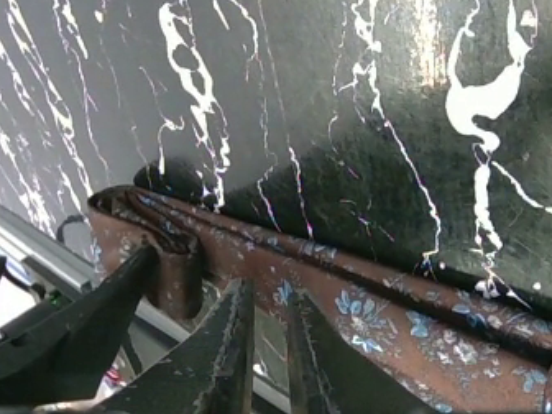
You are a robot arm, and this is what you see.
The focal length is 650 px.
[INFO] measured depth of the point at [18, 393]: 24.6 centimeters
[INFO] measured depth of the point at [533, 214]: 16.5 centimeters
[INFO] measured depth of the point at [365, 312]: 22.0 centimeters
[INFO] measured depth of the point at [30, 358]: 24.9 centimeters
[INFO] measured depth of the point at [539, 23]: 14.0 centimeters
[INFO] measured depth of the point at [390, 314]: 21.0 centimeters
